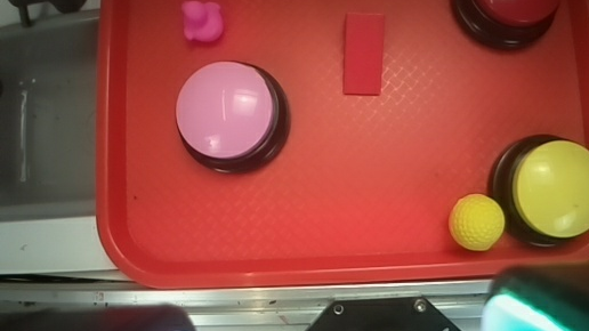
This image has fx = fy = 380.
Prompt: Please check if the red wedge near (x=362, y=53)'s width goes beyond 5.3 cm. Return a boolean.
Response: false

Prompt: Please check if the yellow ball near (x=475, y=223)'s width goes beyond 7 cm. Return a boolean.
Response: false

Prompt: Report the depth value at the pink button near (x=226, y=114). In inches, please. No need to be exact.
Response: 10 in

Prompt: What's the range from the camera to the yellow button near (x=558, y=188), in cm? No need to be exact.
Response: 26 cm

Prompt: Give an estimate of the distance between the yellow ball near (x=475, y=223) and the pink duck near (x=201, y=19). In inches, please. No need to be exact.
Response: 10 in

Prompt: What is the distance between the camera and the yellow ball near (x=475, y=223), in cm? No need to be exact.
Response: 27 cm

